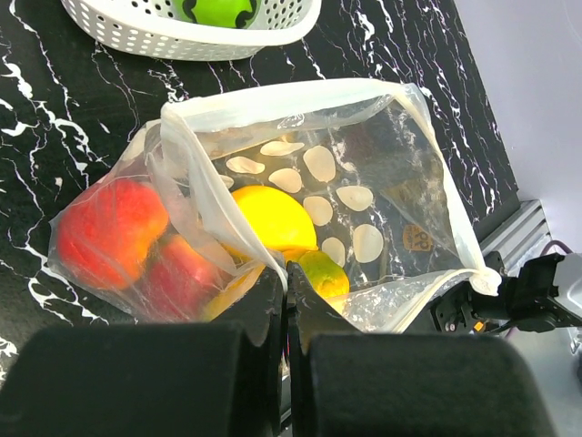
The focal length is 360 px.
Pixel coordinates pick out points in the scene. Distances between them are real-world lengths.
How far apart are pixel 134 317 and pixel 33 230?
10.1cm

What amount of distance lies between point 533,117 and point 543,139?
46mm

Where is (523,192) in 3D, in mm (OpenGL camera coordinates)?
(478, 61, -726)

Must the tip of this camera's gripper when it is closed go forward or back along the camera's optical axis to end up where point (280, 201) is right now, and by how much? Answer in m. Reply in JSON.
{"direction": "forward", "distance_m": 0.120}

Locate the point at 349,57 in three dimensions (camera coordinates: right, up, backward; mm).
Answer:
(77, 221, -476)

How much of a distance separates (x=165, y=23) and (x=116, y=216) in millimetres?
145

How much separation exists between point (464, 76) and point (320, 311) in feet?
2.198

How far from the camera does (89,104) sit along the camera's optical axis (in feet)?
0.987

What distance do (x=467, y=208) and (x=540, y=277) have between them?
0.553 feet

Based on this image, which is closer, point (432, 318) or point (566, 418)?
point (432, 318)

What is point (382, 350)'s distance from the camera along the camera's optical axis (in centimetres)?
3.3

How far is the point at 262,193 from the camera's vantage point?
0.887 ft

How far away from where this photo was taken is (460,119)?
600 millimetres

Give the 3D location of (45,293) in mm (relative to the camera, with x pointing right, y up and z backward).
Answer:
(-189, -55, -269)

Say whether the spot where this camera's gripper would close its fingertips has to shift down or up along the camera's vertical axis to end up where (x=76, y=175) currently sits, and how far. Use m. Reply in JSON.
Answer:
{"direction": "up", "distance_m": 0.058}

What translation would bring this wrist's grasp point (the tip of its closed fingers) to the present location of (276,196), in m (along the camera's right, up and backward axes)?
(-0.010, 0.039, -0.121)

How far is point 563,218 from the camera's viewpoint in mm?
697

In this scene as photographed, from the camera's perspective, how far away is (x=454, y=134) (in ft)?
1.919

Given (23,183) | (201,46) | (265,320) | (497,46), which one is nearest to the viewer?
(265,320)

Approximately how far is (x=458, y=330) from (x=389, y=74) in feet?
1.269

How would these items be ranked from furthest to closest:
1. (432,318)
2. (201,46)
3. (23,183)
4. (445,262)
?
(432,318), (201,46), (23,183), (445,262)

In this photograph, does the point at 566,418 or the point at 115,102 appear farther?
the point at 566,418

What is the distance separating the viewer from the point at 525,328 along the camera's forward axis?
1.519ft

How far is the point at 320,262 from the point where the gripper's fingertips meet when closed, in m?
0.110

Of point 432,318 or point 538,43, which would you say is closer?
point 432,318

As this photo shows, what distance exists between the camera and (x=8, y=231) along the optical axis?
26.1 cm

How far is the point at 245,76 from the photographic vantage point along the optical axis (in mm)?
386
